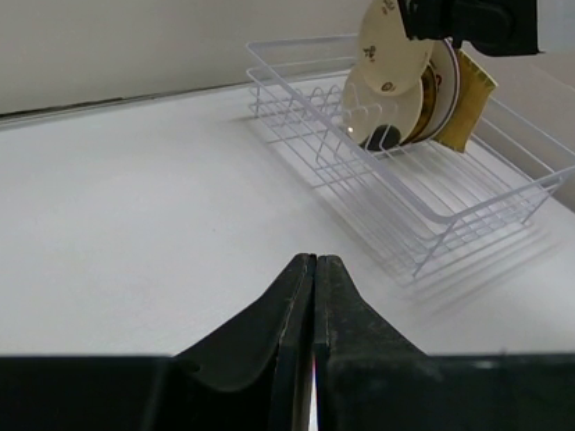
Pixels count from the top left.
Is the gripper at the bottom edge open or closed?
It looks closed

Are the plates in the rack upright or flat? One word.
Upright

Which is farther from the spot the photo was taken from, the rack at pixel (443, 189) or the spot at (454, 327)? Reply in plain English.
That's the rack at pixel (443, 189).

Estimate, in the real 3D scene, the distance from the spot at (407, 59) to the spot at (164, 234). Answer in cm. Reply in plain English.
Straight line: 38.1 cm.

Compute the norm of the vector from the spot at (229, 192) to the rack at pixel (443, 189). Answer in cm. Reply in plain English.
I'd say 32.2 cm.

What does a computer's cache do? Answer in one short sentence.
It keeps frequently used data close at hand so it can be accessed faster.

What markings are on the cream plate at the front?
Small brown floral-like motifs

